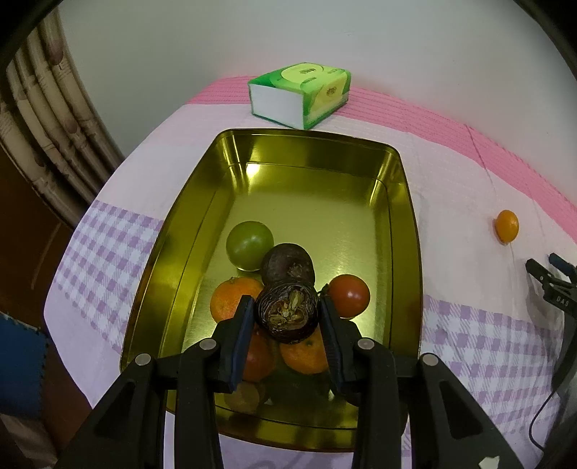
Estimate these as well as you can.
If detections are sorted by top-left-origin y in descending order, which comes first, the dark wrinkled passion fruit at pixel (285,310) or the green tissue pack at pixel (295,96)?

the dark wrinkled passion fruit

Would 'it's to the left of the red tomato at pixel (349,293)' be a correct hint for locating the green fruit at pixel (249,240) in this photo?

yes

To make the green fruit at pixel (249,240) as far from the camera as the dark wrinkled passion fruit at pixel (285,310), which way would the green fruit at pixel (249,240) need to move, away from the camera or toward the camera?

toward the camera

